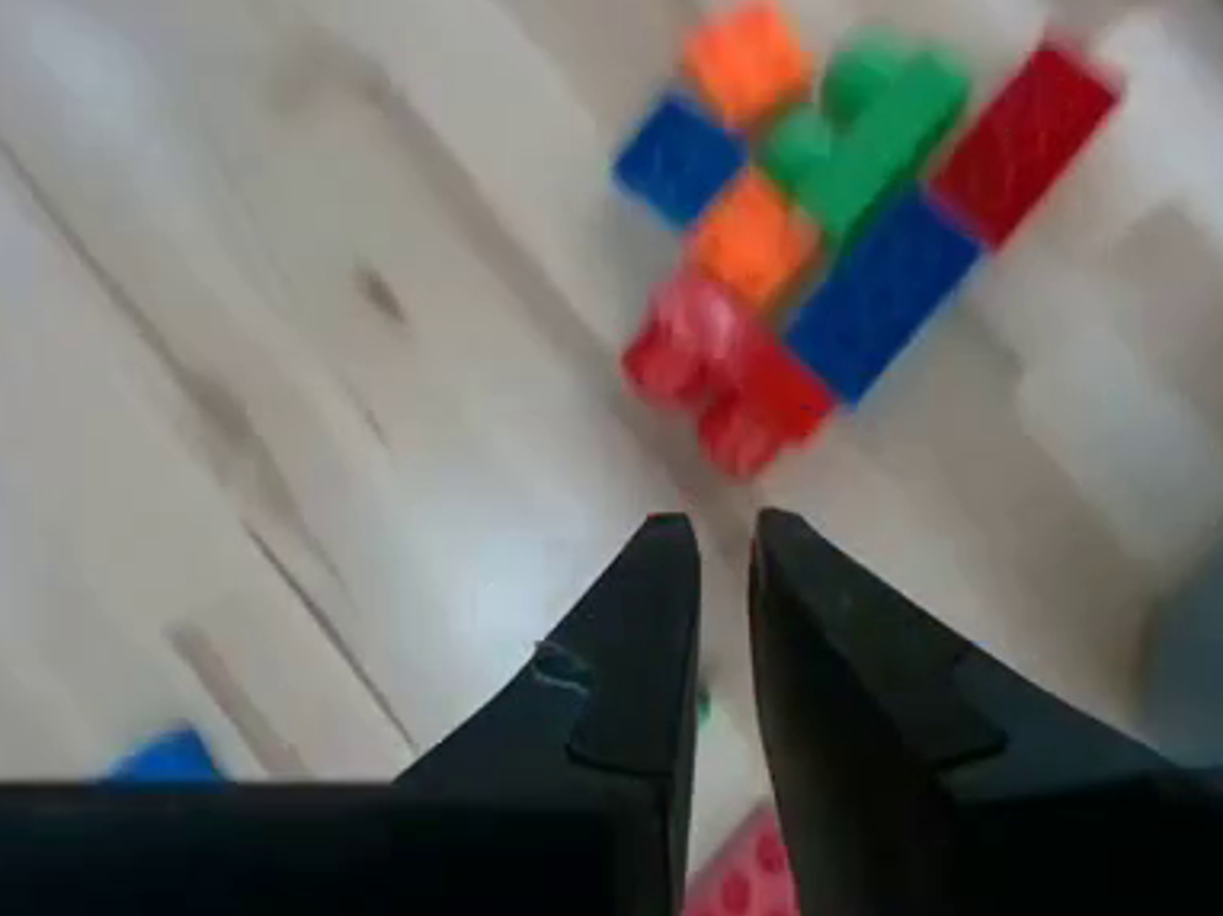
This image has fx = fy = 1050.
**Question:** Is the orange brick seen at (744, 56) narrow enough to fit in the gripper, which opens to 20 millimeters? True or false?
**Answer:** False

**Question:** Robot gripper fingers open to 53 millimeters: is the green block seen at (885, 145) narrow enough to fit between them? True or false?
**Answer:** True

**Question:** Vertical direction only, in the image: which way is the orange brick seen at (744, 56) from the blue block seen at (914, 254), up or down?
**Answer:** up

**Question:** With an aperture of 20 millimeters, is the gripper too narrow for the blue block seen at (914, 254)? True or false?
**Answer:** True

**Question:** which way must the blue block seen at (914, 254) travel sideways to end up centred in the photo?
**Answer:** left

